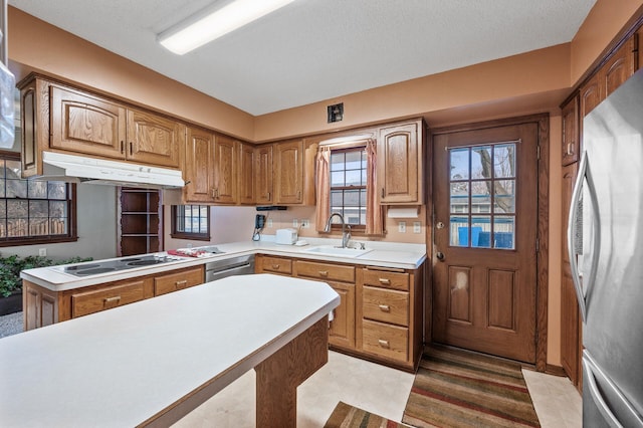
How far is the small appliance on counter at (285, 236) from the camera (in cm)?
341.4
